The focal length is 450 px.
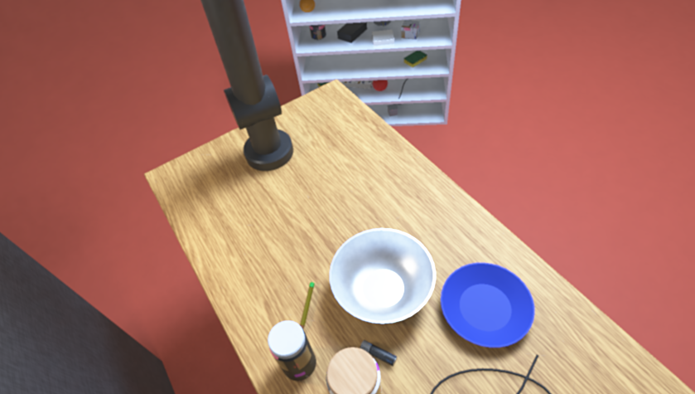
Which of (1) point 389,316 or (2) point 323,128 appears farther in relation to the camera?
(2) point 323,128

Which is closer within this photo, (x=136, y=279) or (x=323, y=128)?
(x=323, y=128)

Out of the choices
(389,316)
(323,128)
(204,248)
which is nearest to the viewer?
(389,316)

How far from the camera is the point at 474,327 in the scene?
2.643 ft

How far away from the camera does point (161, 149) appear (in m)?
2.445

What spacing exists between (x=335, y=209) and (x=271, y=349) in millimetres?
386

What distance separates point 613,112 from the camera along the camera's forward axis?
2.307m

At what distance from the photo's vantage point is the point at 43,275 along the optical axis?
43.79 inches

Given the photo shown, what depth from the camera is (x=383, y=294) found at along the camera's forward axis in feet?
2.826

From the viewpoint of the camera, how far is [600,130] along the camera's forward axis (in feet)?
7.341

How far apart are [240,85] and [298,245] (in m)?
0.349

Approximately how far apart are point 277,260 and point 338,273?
0.491ft

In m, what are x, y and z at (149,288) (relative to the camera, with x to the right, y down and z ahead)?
(-0.845, 0.389, 1.916)

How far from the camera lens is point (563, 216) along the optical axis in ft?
6.394

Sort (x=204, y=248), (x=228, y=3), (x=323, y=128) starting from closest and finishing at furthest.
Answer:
(x=228, y=3) < (x=204, y=248) < (x=323, y=128)

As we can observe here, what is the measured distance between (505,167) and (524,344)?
149.2 cm

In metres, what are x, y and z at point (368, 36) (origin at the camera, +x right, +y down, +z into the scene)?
(0.096, -0.746, 2.094)

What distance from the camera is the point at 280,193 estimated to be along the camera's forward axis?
104.6cm

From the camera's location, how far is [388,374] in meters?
0.773

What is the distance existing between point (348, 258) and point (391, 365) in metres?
0.214

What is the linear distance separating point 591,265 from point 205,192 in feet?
5.021

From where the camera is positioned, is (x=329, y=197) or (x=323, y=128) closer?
(x=329, y=197)

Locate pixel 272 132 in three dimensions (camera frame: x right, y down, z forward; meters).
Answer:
(-0.175, -0.150, 1.040)
